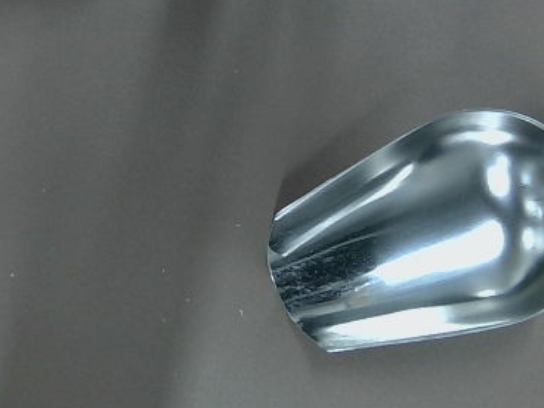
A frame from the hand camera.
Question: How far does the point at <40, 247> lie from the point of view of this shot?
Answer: 339 mm.

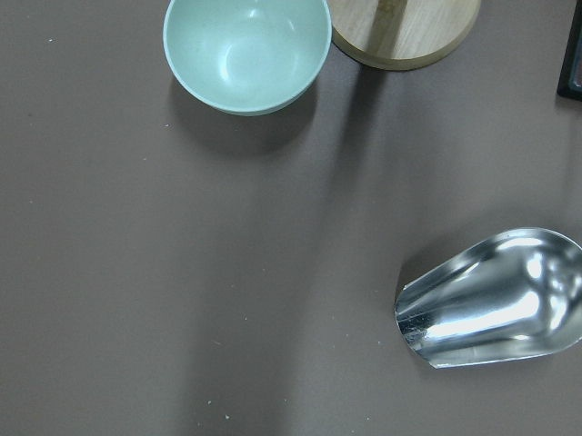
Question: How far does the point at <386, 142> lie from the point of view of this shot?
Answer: 376 mm.

